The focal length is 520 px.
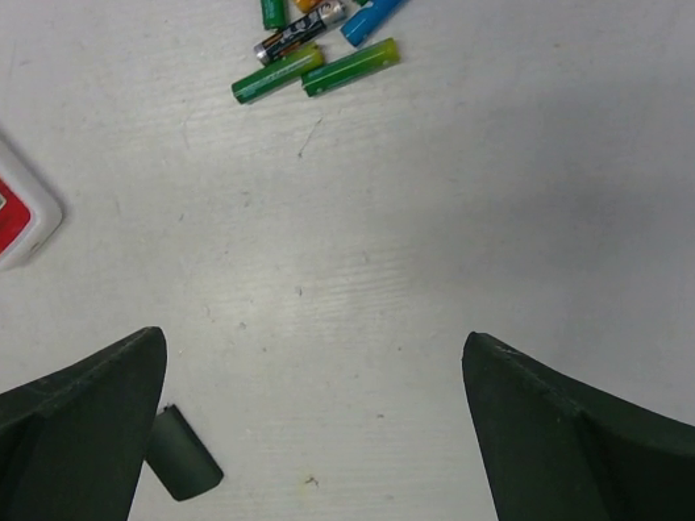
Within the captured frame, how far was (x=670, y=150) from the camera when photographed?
224 mm

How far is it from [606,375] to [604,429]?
0.655 feet

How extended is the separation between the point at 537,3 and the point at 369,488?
0.255m

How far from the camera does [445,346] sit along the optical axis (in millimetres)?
262

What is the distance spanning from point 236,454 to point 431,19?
250mm

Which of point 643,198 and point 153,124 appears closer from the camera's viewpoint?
point 643,198

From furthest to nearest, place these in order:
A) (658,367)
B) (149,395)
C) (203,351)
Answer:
(203,351) > (658,367) > (149,395)

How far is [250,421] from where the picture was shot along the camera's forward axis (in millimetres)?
291

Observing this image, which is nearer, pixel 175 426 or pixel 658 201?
pixel 658 201

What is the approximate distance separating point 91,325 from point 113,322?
1.5cm

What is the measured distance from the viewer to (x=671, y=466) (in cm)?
6.2

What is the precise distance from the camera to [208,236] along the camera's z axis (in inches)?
10.37

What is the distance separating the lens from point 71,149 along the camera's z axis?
0.855 feet

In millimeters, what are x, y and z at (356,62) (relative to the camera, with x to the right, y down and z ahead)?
(3, -84, 223)

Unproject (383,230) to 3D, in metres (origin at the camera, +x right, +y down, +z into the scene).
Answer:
(0.017, -0.014, 0.250)

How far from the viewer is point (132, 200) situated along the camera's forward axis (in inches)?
10.39

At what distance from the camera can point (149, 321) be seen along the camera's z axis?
282 mm
